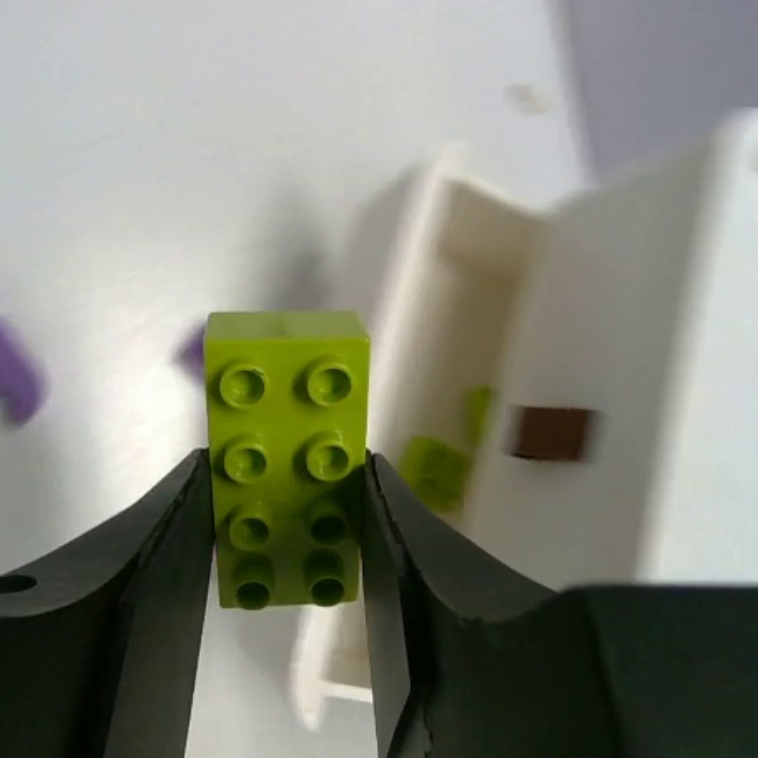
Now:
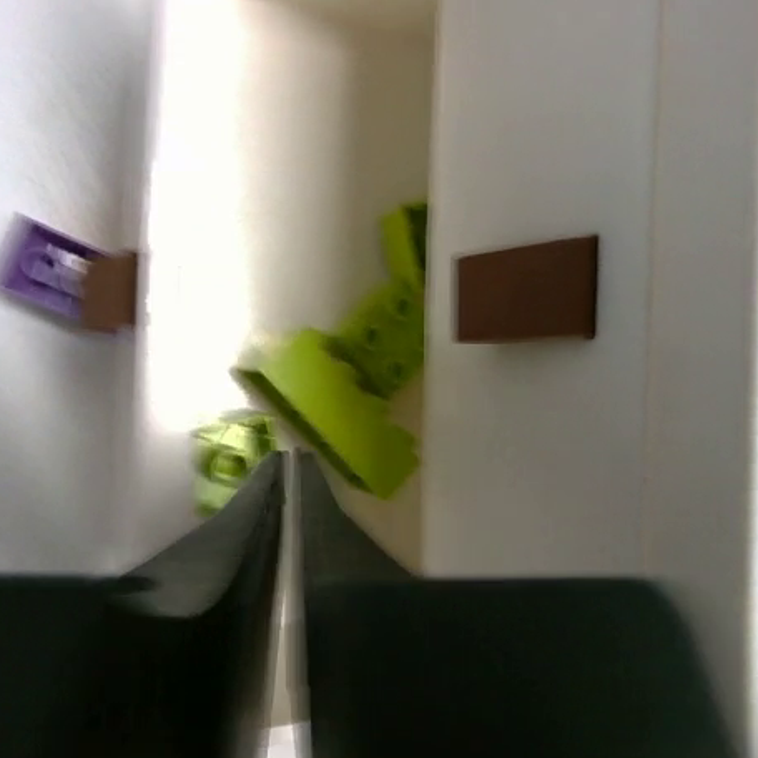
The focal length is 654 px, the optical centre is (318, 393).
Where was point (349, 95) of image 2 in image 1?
[458, 297]
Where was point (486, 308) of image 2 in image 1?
[534, 433]
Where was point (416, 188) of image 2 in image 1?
[486, 365]
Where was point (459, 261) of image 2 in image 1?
[523, 406]
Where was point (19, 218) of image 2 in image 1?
[210, 310]
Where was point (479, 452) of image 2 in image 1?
[510, 518]
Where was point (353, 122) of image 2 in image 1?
[456, 313]
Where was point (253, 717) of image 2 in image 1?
on the gripper
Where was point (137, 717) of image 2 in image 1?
on the gripper
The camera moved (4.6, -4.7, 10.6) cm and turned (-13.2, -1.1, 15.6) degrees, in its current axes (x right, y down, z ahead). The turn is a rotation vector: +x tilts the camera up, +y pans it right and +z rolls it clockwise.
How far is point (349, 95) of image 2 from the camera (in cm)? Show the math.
In image 1: (458, 297)
Lens distortion: small
Corrected for the turn = (458, 297) rotated by (13.2, 1.1, -15.6) degrees = (427, 96)
Disparity in x = 427 − 349 = 78 px
Pixels from centre = 427 − 318 = 109 px
Depth = (focal length × move right − pixels from centre × move ahead) / disparity = (654 × 4.6 − 109 × 10.6) / 78 = (3008.4 − 1155.4) / 78 = 1853 / 78 = 23.8 cm
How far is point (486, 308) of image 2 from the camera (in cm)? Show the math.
In image 1: (534, 433)
Lens distortion: small
Corrected for the turn = (534, 433) rotated by (13.2, 1.1, -15.6) degrees = (535, 219)
Disparity in y = 219 − 308 = -89 px
Pixels from centre = 219 − 393 = -174 px
Depth = (focal length × move down − pixels from centre × move ahead) / disparity = (654 × (-4.7) − (-174) × 10.6) / (-89) = (-3073.8 − (-1844.4)) / (-89) = -1229.4 / (-89) = 13.8 cm
